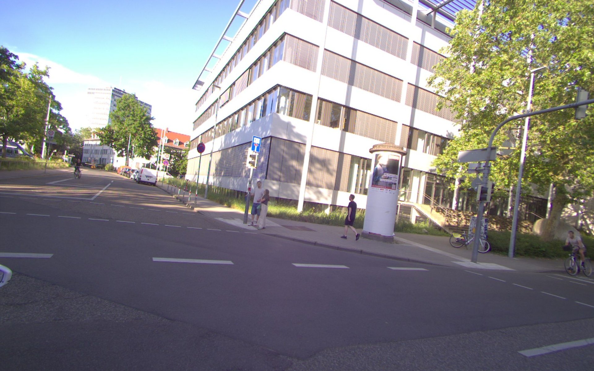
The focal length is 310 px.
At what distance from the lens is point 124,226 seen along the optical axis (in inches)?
331

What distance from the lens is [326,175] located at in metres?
24.9

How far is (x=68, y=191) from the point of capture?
1579 cm

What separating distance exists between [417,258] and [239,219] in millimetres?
7940

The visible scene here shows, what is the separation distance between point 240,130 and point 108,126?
62.1 m

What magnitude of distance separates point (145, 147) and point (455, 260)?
78997mm

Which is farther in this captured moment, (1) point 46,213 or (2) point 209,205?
(2) point 209,205

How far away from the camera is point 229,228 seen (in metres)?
11.6

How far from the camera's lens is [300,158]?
2372 centimetres

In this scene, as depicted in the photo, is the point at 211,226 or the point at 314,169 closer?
the point at 211,226

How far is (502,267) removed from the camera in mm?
11806

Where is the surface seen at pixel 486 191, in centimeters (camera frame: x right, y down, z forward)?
(705, -9, 1141)

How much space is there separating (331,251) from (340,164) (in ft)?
53.3

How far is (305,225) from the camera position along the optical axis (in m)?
15.2

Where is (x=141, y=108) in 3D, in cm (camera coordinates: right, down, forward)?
(-3925, -2058, 7623)

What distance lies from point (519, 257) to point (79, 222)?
58.9ft

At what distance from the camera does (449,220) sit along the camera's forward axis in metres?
23.3

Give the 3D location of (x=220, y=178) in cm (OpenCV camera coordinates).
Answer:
(-898, -166, 3529)

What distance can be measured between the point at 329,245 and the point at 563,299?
6.24 meters

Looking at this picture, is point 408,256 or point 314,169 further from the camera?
point 314,169

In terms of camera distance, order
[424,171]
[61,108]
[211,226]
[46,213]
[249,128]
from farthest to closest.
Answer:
[61,108] > [424,171] > [249,128] > [211,226] > [46,213]

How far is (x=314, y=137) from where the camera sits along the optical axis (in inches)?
947

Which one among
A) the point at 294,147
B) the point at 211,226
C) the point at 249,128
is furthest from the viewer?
the point at 249,128
